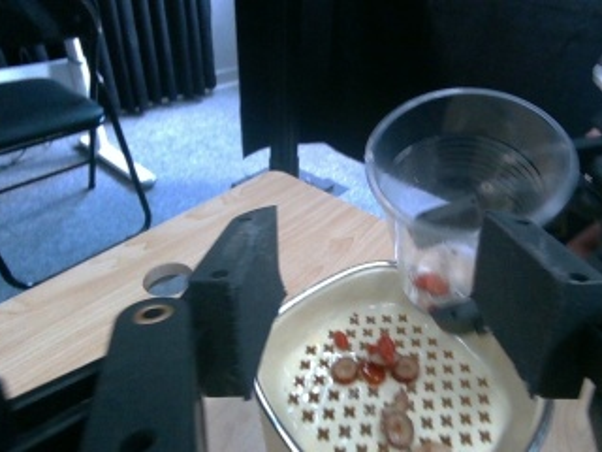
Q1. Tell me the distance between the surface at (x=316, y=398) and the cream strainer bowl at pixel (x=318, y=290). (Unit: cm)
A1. Approximately 6.3 centimetres

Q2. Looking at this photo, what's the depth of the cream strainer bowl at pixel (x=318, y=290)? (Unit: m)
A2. Approximately 0.258 metres

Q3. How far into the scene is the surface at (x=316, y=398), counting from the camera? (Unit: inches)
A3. Approximately 8.8 inches

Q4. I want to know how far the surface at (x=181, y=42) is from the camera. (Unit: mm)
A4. Approximately 2188 millimetres

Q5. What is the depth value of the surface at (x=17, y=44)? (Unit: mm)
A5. Approximately 1065 millimetres

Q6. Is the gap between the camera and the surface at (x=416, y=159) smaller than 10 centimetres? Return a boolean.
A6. False

